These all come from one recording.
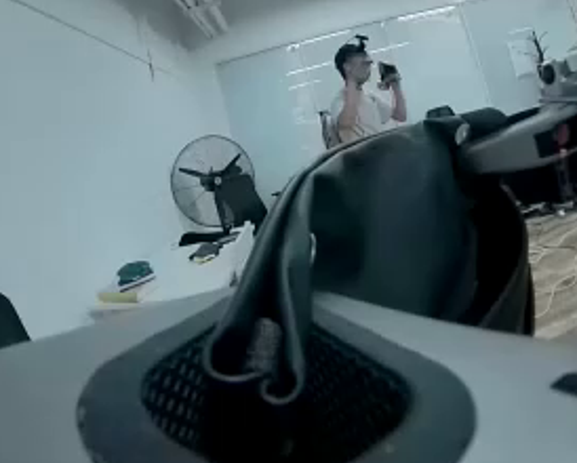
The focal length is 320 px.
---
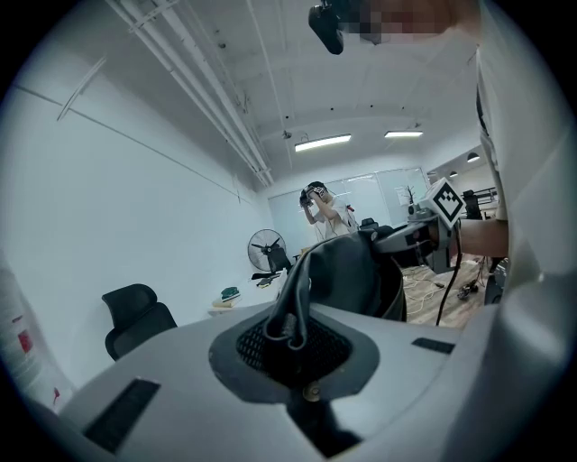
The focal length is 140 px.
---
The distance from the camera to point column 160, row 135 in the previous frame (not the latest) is 2.38 m.
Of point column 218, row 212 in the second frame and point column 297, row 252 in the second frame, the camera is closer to point column 218, row 212 in the second frame.
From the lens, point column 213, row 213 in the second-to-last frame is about 3.00 m away.
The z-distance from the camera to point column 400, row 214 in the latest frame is 3.48 m.
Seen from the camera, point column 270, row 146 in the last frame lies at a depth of 3.23 m.
